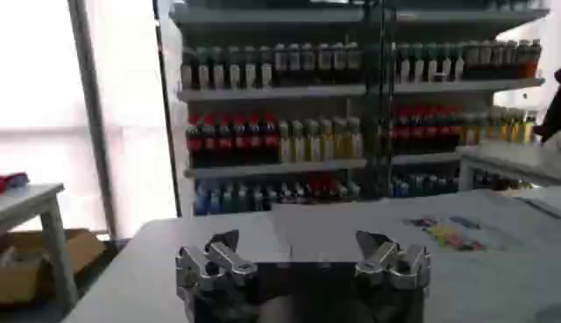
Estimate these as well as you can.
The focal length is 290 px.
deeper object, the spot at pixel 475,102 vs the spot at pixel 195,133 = spot at pixel 475,102
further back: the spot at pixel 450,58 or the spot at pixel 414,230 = spot at pixel 450,58
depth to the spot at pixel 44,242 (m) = 1.83
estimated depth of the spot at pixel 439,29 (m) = 1.51
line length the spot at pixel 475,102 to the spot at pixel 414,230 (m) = 1.71
